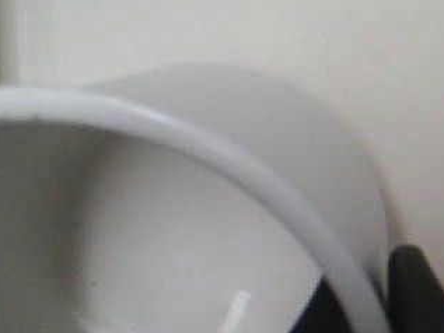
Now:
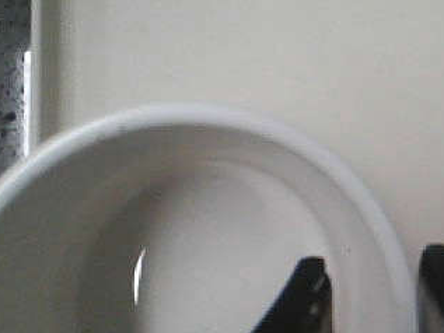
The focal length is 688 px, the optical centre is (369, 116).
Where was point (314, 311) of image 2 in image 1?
on the gripper
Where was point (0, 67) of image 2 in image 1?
out of view
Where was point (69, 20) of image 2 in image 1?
out of view
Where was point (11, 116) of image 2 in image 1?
out of view
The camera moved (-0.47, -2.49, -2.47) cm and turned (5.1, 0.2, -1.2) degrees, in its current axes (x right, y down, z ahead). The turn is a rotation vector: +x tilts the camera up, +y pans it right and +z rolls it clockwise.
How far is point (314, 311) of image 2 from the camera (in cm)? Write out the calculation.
Same point in image 1: it moves with the camera, so can't triangulate
Depth: about 9.3 cm
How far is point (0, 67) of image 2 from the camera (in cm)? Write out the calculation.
Same point in image 1: out of view, so can't triangulate
Depth: about 22.1 cm
